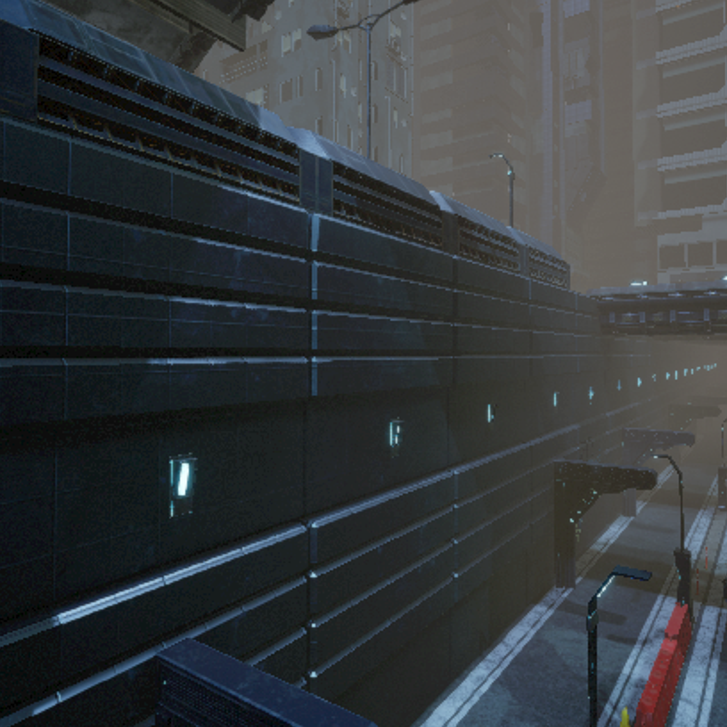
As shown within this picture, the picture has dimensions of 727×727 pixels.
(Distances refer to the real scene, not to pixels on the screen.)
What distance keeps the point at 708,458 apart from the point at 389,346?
48.1 metres

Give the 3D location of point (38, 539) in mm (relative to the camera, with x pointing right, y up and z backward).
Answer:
(-4008, -2151, -7157)

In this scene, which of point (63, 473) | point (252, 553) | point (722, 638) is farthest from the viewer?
point (722, 638)

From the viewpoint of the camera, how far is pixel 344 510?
39.3ft

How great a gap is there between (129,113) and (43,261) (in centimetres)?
280

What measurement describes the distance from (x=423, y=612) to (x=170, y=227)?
11057mm

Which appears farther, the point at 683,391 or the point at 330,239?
the point at 683,391

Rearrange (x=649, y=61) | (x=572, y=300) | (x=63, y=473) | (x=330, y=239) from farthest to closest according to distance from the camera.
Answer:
(x=649, y=61) > (x=572, y=300) > (x=330, y=239) > (x=63, y=473)

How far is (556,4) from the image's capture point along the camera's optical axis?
6290 centimetres

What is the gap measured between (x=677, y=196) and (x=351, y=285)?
63.3 metres

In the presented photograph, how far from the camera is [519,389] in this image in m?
20.3

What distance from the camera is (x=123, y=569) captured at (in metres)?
8.10

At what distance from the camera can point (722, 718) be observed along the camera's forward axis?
14.8m

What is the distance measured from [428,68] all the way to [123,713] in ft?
212

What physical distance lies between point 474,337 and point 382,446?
527 centimetres

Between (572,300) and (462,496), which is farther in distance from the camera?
(572,300)

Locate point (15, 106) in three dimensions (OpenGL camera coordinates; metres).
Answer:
(-4.33, 3.21, -6.97)

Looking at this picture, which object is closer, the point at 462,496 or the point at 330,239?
the point at 330,239

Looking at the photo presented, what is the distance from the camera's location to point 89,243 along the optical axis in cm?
735

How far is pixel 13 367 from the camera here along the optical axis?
6.66m

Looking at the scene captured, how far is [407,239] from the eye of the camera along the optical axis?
47.6 ft

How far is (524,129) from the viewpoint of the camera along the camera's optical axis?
62.6m

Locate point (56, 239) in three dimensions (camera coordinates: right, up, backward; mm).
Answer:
(-3799, 1541, -6997)
